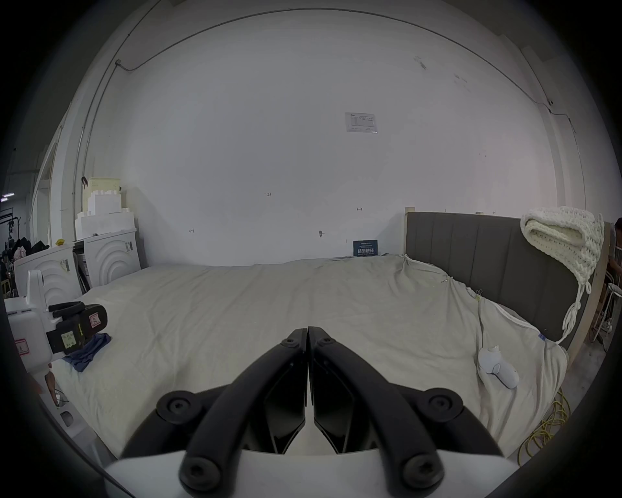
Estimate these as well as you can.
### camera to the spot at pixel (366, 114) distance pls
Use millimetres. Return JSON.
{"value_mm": 1066}

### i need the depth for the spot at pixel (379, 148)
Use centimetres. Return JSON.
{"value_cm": 112.0}

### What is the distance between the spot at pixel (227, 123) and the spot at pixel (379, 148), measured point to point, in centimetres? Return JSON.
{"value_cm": 112.7}

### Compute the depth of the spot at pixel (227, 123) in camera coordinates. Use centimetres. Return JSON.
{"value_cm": 107.2}

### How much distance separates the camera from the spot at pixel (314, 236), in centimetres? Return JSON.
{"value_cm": 123.8}

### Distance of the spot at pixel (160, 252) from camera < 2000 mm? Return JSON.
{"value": true}

